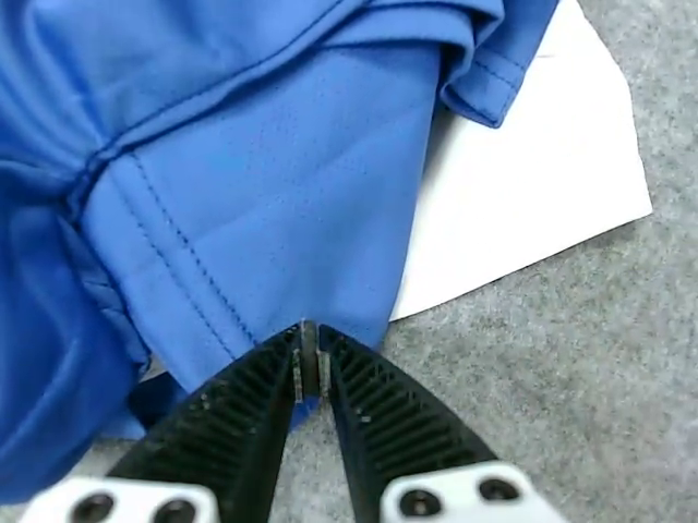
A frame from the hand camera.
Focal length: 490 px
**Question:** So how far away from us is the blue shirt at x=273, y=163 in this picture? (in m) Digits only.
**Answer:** 0.106

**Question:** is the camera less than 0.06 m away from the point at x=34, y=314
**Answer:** no

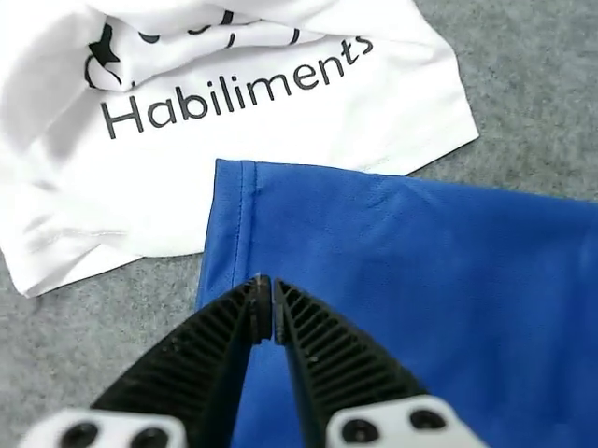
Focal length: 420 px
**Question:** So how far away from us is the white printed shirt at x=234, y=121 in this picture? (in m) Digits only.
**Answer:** 0.198

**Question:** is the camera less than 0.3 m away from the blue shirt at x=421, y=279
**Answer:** yes

